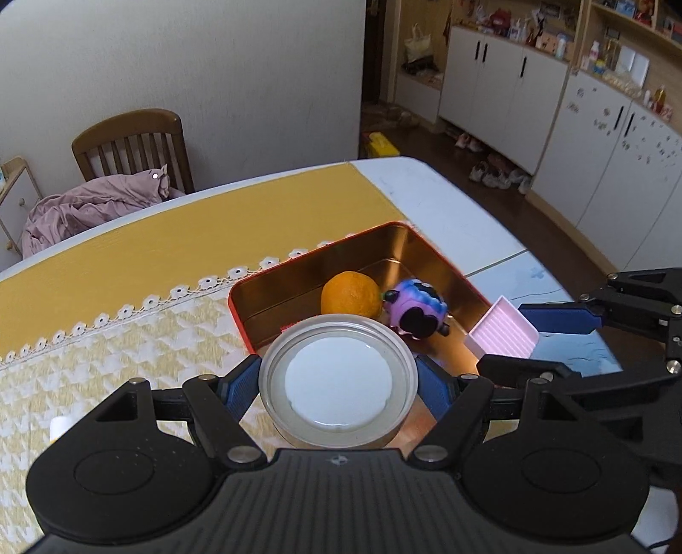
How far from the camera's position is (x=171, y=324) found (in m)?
0.292

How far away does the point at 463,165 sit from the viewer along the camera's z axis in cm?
200.0

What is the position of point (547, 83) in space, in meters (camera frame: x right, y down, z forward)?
(1.202, -1.162, 1.265)

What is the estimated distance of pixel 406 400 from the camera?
5.14 inches

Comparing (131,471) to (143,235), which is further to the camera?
(143,235)

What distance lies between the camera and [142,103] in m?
0.756

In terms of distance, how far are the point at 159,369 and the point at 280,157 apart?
1068 mm

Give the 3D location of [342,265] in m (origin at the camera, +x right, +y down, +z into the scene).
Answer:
(0.004, -0.019, 0.309)

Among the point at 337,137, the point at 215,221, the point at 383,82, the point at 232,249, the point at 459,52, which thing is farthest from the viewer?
the point at 383,82

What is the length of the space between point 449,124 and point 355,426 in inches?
106.56

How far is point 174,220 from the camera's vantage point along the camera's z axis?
395 mm

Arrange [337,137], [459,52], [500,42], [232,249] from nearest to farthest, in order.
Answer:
[232,249] < [337,137] < [500,42] < [459,52]

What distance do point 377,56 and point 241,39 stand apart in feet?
7.062

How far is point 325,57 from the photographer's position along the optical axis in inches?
36.49

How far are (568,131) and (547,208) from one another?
1.712 feet

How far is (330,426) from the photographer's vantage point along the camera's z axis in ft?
0.420

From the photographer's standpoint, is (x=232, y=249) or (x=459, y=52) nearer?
(x=232, y=249)

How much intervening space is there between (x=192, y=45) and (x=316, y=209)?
0.819m

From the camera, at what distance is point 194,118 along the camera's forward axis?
890 millimetres

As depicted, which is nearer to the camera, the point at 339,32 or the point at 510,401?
the point at 510,401

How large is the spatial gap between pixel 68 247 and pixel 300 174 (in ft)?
1.289

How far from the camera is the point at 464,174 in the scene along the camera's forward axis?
75.85 inches

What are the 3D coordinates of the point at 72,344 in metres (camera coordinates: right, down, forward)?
(-0.300, 0.068, 0.263)
